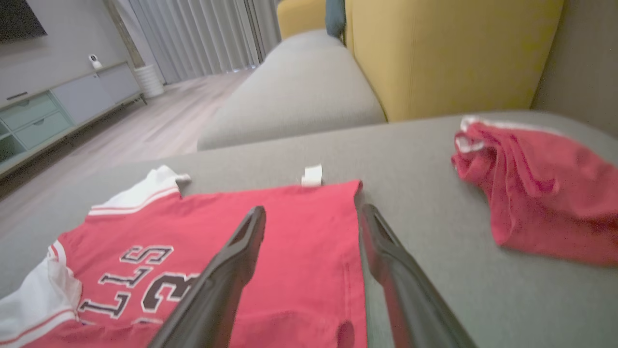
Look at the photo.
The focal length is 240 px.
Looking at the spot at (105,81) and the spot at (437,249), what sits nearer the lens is the spot at (437,249).
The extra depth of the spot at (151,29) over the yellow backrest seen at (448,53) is 2754 millimetres.
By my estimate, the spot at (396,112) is 603 millimetres from the camera.
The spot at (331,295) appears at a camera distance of 201 millimetres.
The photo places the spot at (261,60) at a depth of 3381 millimetres.
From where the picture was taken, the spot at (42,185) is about 1515 millimetres away.
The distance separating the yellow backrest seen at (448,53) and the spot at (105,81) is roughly 2980 millimetres.
